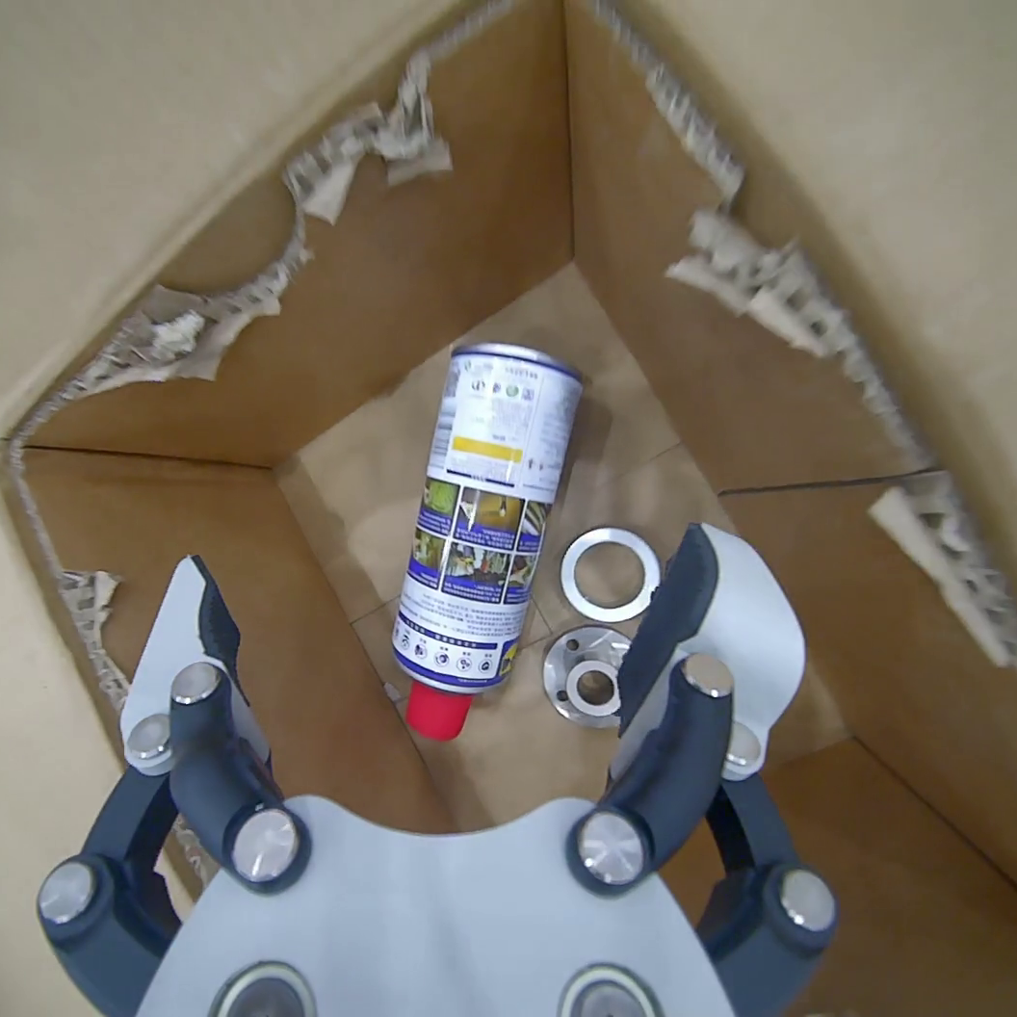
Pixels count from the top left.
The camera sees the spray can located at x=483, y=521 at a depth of 212 millimeters.
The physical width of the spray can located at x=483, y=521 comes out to 61 millimeters.
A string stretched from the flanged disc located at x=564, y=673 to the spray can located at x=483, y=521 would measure 109 millimeters.
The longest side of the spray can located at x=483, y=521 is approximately 198 millimeters.
